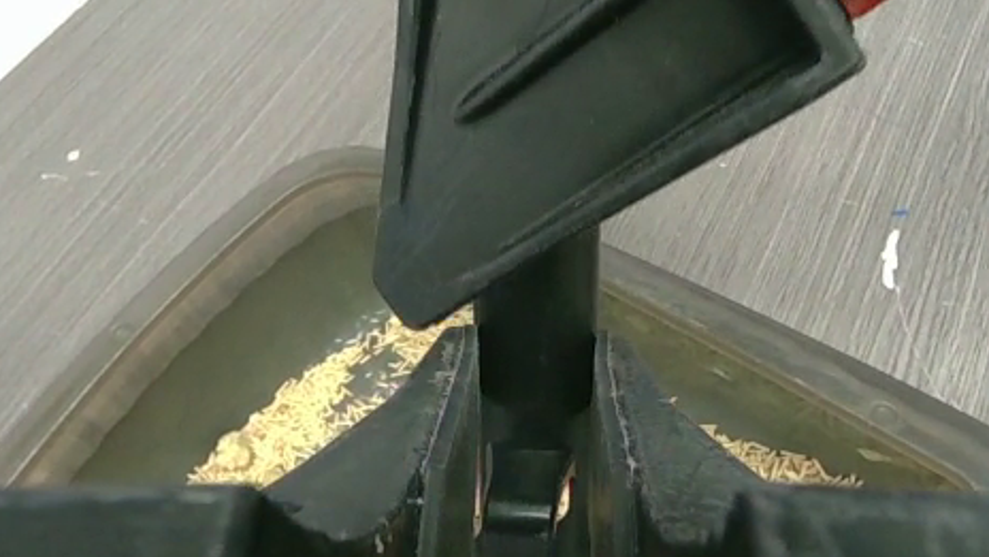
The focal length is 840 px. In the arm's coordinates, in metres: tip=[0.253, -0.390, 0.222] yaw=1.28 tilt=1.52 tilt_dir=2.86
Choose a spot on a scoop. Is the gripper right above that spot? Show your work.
Scoop: pixel (533, 316)
Spot straight below the gripper: (527, 351)
Offset right in the picture ≈ 0.005 m
Offset up in the picture ≈ -0.005 m (measured parallel to the ground, though from here the point appears above the landing spot)
Picture right, in the arm's axes = (cos(yaw), sin(yaw)) = (cos(1.28), sin(1.28)) = (0.287, 0.958)
Picture up, in the arm's axes = (-sin(yaw), cos(yaw)) = (-0.958, 0.287)
Move = offset right × picture right + offset up × picture up = 0.005 × (0.287, 0.958) + (-0.005) × (-0.958, 0.287) = (0.006, 0.003) m
Goal = tip + move = (0.253, -0.390) + (0.006, 0.003) = (0.259, -0.387) m
Length of the move = √(0.006² + 0.003²) = 0.007 m
Lined up (within 0.02 m)? 0.007 < 0.02, so yes
